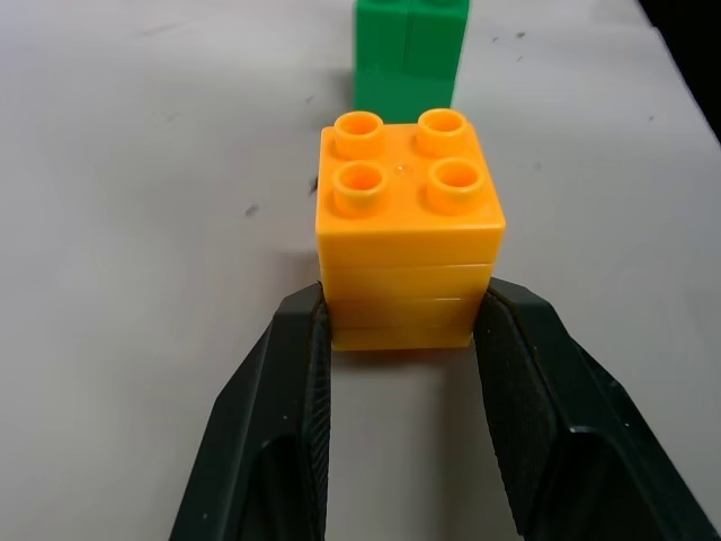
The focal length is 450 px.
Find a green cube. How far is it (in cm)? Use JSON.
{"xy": [408, 46], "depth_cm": 12.0}
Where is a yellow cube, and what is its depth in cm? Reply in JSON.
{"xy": [408, 225], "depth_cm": 7.7}
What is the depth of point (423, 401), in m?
0.089
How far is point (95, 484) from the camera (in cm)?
8.2
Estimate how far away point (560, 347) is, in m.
0.068
